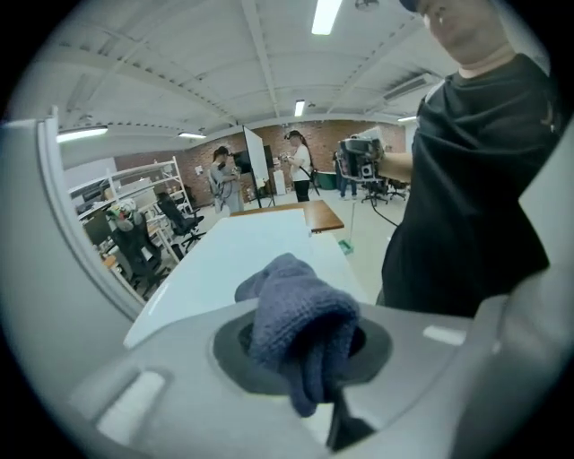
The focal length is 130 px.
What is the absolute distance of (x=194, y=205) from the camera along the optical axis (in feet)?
14.961

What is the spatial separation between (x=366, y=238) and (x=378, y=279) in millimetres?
736

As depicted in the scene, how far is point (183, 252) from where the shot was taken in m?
2.101

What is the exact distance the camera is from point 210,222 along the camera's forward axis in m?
3.134

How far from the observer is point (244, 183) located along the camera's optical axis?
4.320 metres

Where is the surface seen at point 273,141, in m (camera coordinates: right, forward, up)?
(-0.670, 4.051, 2.960)

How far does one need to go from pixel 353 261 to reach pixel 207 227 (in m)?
3.149

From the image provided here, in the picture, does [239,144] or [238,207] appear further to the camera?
[239,144]

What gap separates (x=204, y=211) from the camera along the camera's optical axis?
4.112 m

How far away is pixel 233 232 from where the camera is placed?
1.136ft

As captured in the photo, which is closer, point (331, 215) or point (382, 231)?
point (331, 215)

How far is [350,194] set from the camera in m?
3.635

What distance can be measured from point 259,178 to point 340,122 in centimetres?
412.3

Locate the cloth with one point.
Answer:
(291, 315)

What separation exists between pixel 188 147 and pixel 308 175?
497.6 centimetres

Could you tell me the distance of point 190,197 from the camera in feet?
14.336

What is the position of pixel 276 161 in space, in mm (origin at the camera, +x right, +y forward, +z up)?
(-554, 4288, 2286)

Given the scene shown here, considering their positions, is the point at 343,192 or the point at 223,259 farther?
the point at 343,192
